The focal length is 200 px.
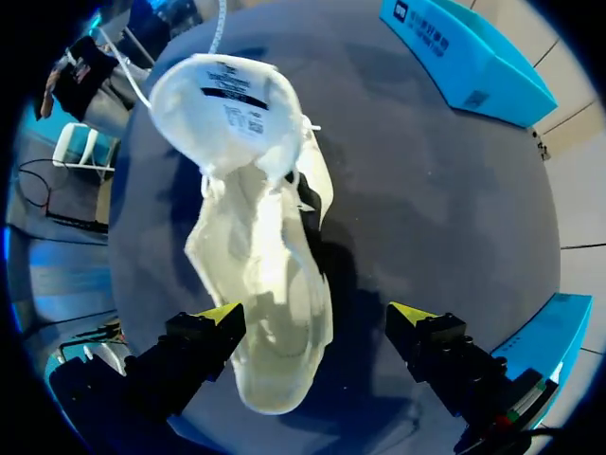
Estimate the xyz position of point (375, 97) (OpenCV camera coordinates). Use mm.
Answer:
(84, -194, 227)

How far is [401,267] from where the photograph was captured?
0.205 metres

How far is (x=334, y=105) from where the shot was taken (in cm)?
22.6

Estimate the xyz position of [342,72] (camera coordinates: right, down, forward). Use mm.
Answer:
(40, -249, 233)

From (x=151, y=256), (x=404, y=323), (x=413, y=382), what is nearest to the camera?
(x=404, y=323)

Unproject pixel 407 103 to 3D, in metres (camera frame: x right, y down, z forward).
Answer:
(0.133, -0.190, 0.225)

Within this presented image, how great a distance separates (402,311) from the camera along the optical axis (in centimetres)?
9.0

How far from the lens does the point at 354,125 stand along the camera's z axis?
0.223 meters

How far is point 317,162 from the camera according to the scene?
20.9cm

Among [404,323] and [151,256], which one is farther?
[151,256]

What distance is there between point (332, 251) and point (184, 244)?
0.612 feet

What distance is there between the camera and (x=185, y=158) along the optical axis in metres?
0.226

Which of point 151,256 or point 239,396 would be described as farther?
point 151,256

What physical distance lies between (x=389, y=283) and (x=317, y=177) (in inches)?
5.49

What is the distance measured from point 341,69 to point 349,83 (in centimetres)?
3.9

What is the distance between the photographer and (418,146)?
218 mm

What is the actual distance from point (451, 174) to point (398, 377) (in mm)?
275

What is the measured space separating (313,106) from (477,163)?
0.255 meters

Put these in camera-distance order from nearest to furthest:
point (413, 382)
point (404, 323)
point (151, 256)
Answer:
point (404, 323) → point (413, 382) → point (151, 256)

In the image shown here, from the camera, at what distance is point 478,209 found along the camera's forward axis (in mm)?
208

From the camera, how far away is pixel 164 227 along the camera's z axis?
0.217 meters

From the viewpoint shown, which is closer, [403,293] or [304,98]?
[403,293]

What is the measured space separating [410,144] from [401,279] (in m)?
0.168
